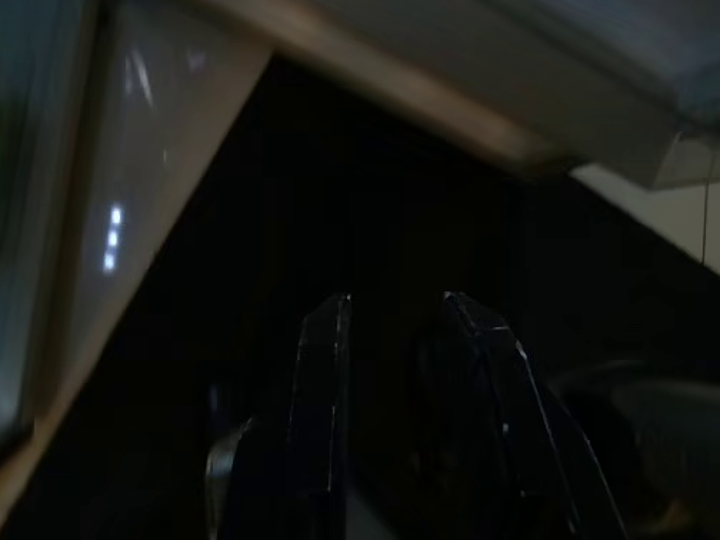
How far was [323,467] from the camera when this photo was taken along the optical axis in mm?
69

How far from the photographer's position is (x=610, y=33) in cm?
41.0

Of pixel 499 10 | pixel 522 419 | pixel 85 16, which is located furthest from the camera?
pixel 85 16

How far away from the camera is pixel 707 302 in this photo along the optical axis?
2.698 ft

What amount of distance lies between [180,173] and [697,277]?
0.717m

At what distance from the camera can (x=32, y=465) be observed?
56.8 cm

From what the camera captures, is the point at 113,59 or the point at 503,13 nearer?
the point at 503,13

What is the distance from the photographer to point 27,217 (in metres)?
0.509

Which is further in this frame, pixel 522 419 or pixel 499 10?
pixel 499 10

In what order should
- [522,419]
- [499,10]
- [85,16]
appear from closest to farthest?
1. [522,419]
2. [499,10]
3. [85,16]

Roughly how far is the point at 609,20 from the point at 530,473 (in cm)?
42.6

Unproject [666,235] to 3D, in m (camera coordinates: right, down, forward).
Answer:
(0.432, -0.050, 0.805)

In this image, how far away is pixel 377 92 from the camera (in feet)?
2.141

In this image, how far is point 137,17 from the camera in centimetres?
61.1

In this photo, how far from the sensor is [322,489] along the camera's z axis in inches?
2.65

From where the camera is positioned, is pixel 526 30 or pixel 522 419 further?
pixel 526 30

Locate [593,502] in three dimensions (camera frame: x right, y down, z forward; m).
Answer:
(0.027, 0.027, 0.067)

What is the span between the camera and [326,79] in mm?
662

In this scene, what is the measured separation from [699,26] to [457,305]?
1.316 feet

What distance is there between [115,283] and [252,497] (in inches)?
23.03

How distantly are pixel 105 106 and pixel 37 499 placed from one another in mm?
406

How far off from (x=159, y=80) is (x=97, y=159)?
109mm

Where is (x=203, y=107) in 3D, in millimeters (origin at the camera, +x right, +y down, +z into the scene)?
(-175, -182, 631)
